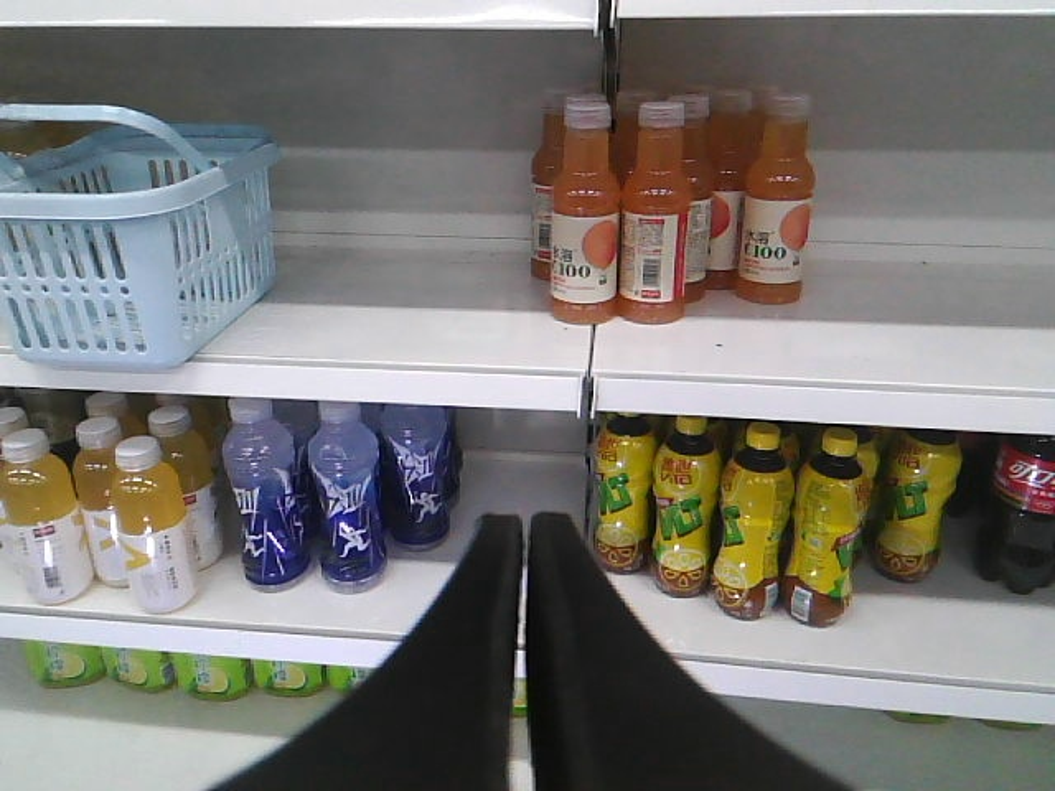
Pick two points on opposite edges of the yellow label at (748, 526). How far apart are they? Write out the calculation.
Real span ≈ 5.5 cm
Endpoints: (723, 522), (782, 532)
Span in the image = √((782 - 723)² + (532 - 522)²) = 60 px
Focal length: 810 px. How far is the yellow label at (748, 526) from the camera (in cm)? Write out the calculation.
Depth = focal length × real span / span in the image = 810 × 5.5 / 60 = 74.2 cm
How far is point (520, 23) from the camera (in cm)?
55.1
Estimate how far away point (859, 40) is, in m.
0.86
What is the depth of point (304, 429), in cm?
86.2
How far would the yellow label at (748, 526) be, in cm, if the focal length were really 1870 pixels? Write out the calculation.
Depth = focal length × real span / span in the image = 1870 × 5.5 / 60 = 171.4 cm
